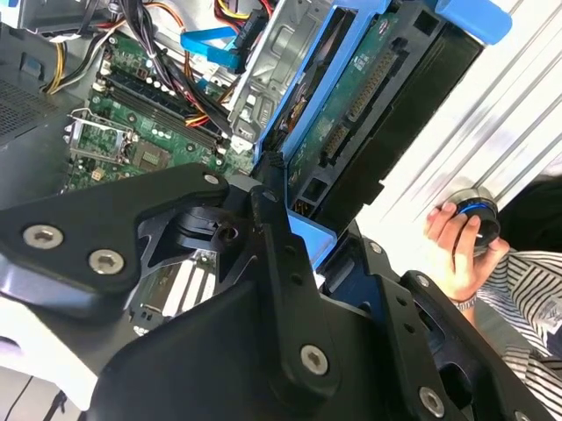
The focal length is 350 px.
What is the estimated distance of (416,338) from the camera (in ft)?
0.267

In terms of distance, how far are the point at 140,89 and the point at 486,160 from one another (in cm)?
43.1

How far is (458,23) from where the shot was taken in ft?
0.296

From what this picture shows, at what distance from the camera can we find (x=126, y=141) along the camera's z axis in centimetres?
42.0

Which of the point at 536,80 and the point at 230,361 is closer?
the point at 230,361

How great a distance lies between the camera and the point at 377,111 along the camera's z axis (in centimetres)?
11.0

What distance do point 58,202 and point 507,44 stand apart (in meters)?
0.461

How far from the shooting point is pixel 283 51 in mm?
248

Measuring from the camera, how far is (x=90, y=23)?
310mm

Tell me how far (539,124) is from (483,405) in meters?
0.457

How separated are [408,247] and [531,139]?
211mm

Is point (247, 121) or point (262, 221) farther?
point (247, 121)

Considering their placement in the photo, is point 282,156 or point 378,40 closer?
point 378,40

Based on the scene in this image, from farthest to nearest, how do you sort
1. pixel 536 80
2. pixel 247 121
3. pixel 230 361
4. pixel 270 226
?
pixel 536 80 > pixel 247 121 > pixel 270 226 > pixel 230 361

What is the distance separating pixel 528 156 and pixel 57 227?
20.68 inches

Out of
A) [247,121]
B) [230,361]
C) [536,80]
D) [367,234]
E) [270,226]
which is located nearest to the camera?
[230,361]

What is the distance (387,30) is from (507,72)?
1.243ft

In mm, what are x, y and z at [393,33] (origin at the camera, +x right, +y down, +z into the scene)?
(34, -52, 102)

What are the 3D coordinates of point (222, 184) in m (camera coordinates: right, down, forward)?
(-0.018, -0.008, 0.109)

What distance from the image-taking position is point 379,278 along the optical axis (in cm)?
10.0

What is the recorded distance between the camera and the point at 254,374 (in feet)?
0.206

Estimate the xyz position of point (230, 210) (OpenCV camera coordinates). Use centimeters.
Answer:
(-1.6, 0.1, 11.2)

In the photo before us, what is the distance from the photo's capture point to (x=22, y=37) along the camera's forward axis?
37.5 cm
